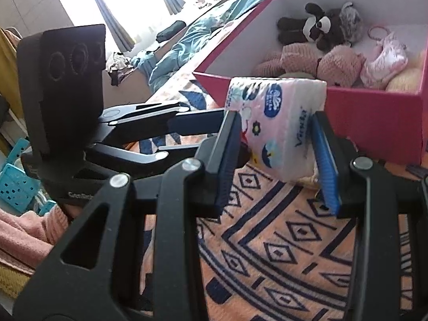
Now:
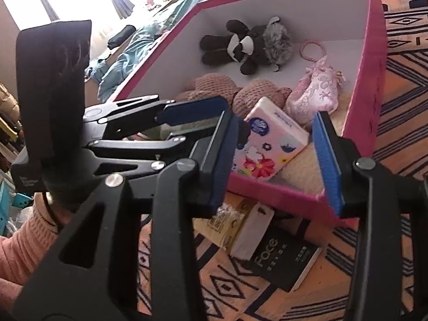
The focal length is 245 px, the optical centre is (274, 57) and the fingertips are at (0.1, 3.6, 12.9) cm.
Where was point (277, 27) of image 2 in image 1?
[351, 10]
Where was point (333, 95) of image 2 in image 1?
[404, 53]
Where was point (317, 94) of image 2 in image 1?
[391, 54]
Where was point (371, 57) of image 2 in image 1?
out of view
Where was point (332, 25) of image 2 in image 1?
[399, 10]
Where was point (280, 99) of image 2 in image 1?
[358, 64]
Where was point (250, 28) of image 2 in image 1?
[325, 11]
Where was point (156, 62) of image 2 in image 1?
[235, 40]
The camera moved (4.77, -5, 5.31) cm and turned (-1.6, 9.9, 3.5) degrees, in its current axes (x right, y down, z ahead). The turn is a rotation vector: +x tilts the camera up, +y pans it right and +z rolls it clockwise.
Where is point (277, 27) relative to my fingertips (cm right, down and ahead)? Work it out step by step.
Same point in image 1: (351, 10)
Lens distortion: too large to triangulate
Depth ≈ 32.7 cm
Right of the camera = (x - centre x) * depth / focal length = (277 - 274) * 32.7 / 245 = 0.4 cm
Down from the camera = (y - centre y) * depth / focal length = (27 - 57) * 32.7 / 245 = -4.0 cm
Offset = (right, down, depth) - fingertips = (0.4, -4.0, 32.7) - (0.1, 3.6, 12.9) = (0.3, -7.6, 19.8) cm
Is that point where the fingertips would close? no
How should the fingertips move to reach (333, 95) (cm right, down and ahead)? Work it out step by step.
Same point in image 1: (404, 53)
Lens distortion: noticeable, but triangulation still works here
With the camera's turn undone = (404, 53) rotated by (1.6, -9.9, -3.5) degrees = (353, 41)
Shift in y = 41 - 95 = -54 px
Pixels from centre = 41 - 57 = -16 px
Depth = (focal length * move down - pixels from centre * move ahead) / shift = (245 * (-5) - (-16) * 5.31) / (-54) = (-1225 - (-84.96)) / (-54) = -1140.04 / (-54) = 21.1 cm
Right of the camera ≈ 5.3 cm
Down from the camera ≈ 3.4 cm
Offset = (right, down, depth) - fingertips = (5.3, 3.4, 21.1) - (0.1, 3.6, 12.9) = (5.2, -0.2, 8.2) cm
Is that point where the fingertips would close? no
